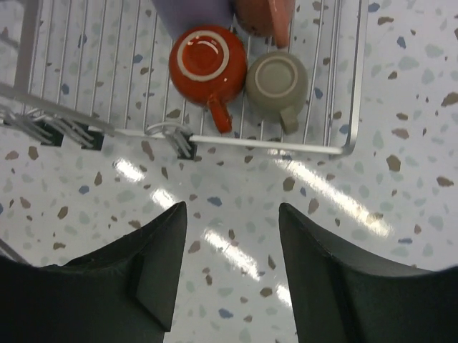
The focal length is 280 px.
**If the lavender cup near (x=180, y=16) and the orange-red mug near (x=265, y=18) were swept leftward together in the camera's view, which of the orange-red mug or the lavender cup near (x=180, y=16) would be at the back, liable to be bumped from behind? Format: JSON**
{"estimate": "the orange-red mug"}

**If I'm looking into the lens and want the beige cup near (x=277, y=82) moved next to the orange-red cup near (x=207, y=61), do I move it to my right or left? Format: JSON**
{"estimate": "right"}

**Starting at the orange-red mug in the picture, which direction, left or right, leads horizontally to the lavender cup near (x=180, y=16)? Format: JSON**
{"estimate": "left"}

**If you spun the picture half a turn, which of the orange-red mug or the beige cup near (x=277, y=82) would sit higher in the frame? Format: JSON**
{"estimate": "the beige cup"}

